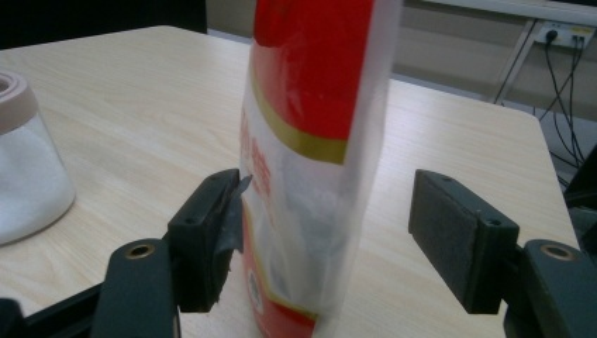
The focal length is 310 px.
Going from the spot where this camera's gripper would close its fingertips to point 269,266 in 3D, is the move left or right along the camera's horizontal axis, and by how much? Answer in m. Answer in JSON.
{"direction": "left", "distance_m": 0.020}

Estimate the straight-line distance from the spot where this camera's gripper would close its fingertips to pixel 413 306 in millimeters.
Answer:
127

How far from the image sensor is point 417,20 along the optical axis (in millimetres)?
1258

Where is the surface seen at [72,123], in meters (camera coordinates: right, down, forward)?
(-0.253, -0.053, 0.341)

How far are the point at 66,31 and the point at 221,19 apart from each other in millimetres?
1240

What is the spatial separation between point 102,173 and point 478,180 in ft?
1.181

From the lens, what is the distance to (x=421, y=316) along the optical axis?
7.34 inches

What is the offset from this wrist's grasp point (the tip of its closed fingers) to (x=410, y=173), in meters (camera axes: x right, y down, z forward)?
(0.104, -0.005, 0.193)

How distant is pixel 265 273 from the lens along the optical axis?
0.401 ft

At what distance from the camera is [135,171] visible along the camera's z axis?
280 millimetres

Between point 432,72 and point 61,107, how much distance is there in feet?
4.477

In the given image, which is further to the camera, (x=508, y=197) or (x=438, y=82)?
(x=438, y=82)

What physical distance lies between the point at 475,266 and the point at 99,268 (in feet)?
0.701

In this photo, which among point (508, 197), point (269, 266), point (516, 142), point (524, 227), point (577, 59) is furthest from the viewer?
point (577, 59)

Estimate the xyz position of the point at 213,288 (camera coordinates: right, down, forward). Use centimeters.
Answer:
(-2.1, 2.9, 7.5)

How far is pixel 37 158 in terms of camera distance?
19.4cm

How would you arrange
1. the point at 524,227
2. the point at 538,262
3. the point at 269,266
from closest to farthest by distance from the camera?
the point at 538,262 → the point at 269,266 → the point at 524,227

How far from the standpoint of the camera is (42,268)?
193mm

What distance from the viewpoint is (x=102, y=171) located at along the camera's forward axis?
27.7 centimetres

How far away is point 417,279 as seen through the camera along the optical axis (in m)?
0.206

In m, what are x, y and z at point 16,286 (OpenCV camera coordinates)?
(-0.168, 0.070, 0.182)

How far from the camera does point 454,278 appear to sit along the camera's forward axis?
81 millimetres

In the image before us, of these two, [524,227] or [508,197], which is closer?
[524,227]

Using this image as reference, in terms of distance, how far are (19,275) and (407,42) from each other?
1.443m

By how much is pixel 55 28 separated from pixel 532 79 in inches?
67.81

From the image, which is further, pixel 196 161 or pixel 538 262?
pixel 196 161

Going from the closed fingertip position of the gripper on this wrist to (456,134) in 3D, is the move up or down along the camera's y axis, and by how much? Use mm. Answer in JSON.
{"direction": "up", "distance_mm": 54}
